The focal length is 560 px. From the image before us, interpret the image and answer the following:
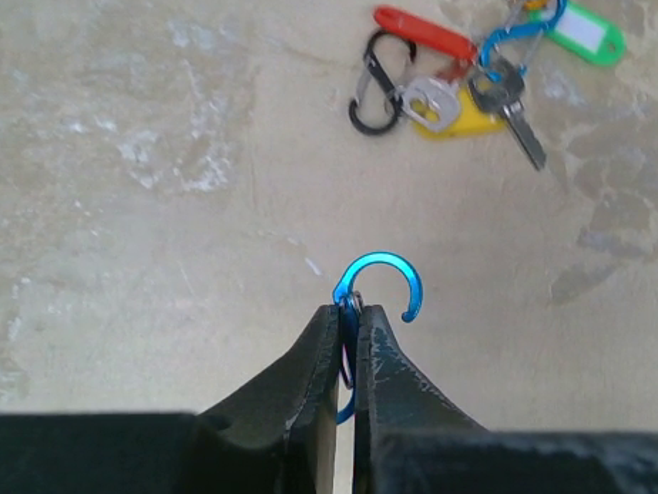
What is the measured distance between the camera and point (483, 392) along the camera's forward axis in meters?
0.237

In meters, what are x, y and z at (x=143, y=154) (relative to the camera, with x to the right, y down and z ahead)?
(-0.077, -0.039, 0.237)

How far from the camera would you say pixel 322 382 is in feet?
0.305

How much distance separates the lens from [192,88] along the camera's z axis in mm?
239

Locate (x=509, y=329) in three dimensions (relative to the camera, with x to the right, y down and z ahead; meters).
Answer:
(0.079, 0.036, 0.238)

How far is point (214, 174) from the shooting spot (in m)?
0.238

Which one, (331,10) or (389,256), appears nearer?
(389,256)

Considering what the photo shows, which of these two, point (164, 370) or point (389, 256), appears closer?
point (389, 256)

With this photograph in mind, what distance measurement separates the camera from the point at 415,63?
242 mm

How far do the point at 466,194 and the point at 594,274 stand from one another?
69 mm

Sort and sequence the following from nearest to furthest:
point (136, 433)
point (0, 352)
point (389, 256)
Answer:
1. point (136, 433)
2. point (389, 256)
3. point (0, 352)

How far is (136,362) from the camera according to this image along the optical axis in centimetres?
23.4

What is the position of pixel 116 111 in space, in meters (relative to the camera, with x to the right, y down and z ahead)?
(-0.088, -0.057, 0.238)

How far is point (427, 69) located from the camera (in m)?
0.242

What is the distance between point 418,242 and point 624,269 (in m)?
0.097

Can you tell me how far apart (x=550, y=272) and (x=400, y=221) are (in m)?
0.071

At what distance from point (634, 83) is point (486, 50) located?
0.248 ft

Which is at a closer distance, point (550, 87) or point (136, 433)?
point (136, 433)

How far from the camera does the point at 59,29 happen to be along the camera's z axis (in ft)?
0.782

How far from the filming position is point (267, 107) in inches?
9.43

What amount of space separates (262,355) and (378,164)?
9.4cm

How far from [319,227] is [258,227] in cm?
2.6

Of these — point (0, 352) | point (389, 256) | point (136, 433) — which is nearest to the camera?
point (136, 433)
